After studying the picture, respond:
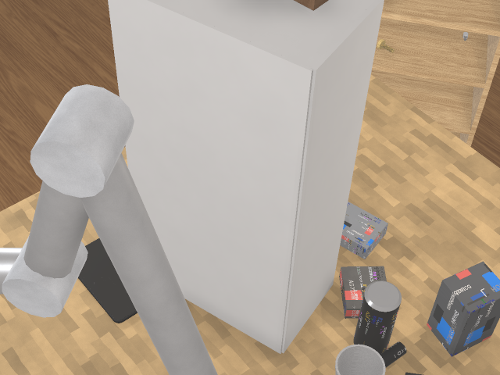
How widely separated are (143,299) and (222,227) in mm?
403

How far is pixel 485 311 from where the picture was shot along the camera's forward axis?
118.1cm

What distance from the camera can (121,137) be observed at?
0.608 m

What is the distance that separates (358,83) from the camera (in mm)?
972

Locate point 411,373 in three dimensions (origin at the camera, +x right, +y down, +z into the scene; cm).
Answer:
(24.0, 27.7, 120.9)

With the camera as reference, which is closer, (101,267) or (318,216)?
(318,216)

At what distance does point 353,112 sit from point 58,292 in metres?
0.451

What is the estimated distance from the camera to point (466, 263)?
1.367 meters

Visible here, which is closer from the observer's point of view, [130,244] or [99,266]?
[130,244]

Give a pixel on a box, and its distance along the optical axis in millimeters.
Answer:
[362, 231], 1367 millimeters

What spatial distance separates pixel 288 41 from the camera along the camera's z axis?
85.9 cm

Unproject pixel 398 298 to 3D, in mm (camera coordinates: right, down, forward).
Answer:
(210, 158, 1153)

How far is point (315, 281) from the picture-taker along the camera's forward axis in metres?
1.217

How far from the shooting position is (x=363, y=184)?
1480mm

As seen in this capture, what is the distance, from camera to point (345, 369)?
117.5cm

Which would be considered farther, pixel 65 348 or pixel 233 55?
pixel 65 348

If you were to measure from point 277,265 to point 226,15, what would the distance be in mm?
361

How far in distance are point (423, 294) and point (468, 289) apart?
0.147m
